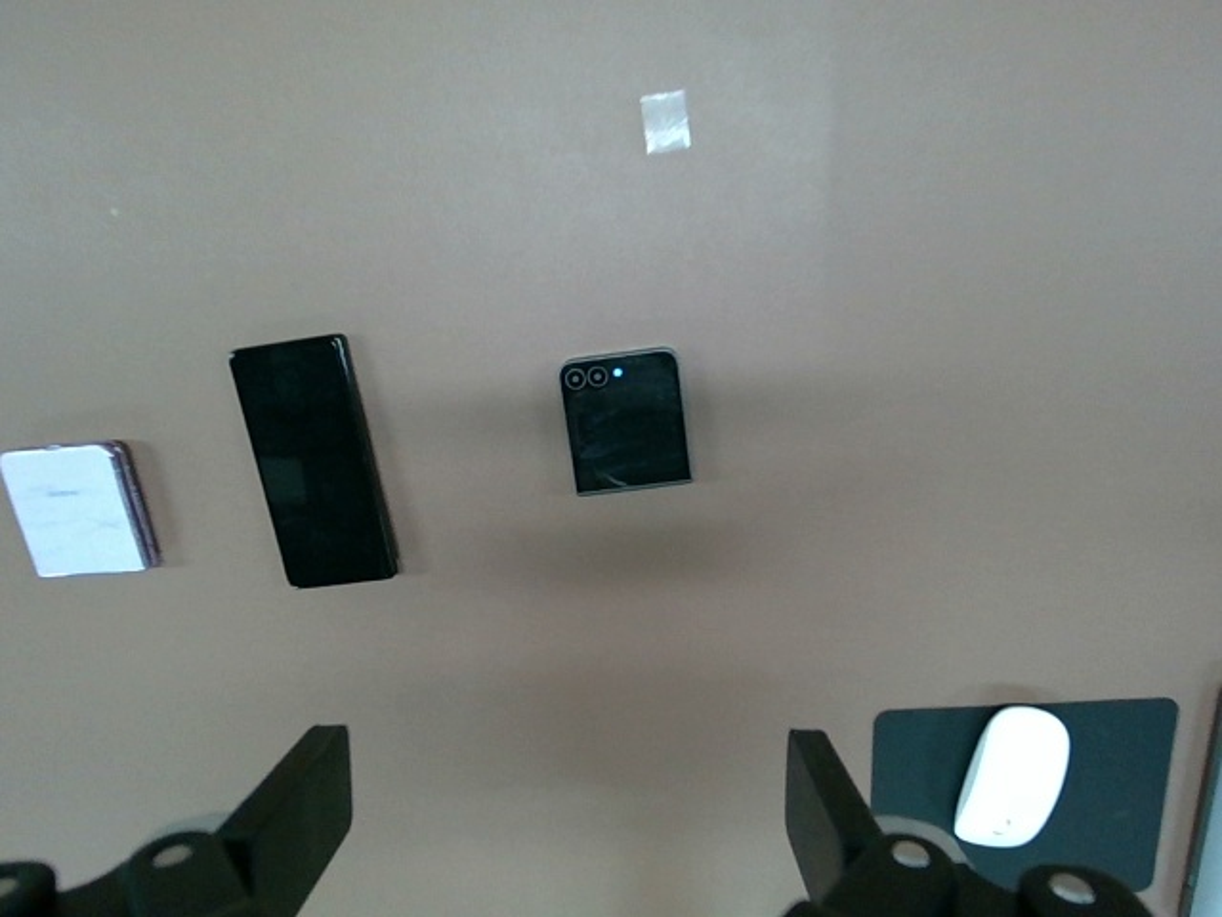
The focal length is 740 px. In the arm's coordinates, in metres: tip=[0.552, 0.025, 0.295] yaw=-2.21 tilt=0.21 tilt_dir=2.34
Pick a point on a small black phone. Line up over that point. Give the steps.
Small black phone: at (298, 396)
Going straight down, the gripper lands at: (616, 423)
Error right in the picture: about -0.194 m
Error up in the picture: about 0.019 m
Picture right, in the arm's axes = (cos(yaw), sin(yaw)) = (cos(-2.21), sin(-2.21)) = (-0.597, -0.803)
Picture up, in the arm's axes = (-sin(yaw), cos(yaw)) = (0.803, -0.597)
Move = error right * picture right + error up * picture up = -0.194 * (-0.597, -0.803) + 0.019 * (0.803, -0.597) = (0.131, 0.144) m
New position = tip + move = (0.552, 0.025) + (0.131, 0.144) = (0.683, 0.169) m
Distance to move = sqrt(0.131^2 + 0.144^2) = 0.195 m
Lined up to begin with (within 0.02 m)? 0.195 >= 0.02, so no
